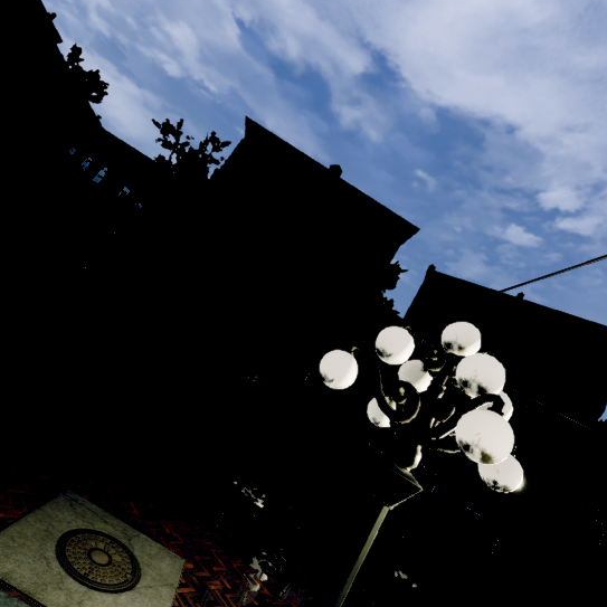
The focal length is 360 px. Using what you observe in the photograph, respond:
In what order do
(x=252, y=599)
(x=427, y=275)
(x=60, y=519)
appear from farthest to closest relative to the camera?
(x=427, y=275)
(x=252, y=599)
(x=60, y=519)

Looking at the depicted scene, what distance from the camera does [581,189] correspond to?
8014 centimetres

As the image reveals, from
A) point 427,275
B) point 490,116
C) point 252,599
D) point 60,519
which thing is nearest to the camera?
point 60,519

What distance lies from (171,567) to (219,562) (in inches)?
45.8

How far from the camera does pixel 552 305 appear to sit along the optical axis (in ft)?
265

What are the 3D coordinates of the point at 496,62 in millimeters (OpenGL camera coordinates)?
(41392, 51630, -82684)

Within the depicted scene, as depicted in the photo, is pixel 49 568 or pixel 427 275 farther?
pixel 427 275

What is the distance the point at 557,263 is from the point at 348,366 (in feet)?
317

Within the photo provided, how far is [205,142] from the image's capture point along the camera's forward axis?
45.0 ft

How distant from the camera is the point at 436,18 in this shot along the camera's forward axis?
83.4m

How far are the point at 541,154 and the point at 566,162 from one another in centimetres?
501

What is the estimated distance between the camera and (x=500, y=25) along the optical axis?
3204 inches

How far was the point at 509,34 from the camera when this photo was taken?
81.2m

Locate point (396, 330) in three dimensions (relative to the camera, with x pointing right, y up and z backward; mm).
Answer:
(594, -185, -2347)

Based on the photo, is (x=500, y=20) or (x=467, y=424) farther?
(x=500, y=20)

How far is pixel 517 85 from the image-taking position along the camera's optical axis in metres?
82.3

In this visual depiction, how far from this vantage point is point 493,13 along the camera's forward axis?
267 feet

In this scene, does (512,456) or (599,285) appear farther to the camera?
(599,285)

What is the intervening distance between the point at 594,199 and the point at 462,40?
146 feet

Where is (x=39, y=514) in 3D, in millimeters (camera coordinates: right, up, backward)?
(-3266, -2623, -4112)

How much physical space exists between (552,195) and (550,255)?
13.0m

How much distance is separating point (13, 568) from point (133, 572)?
1393mm

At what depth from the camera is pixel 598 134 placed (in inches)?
3097
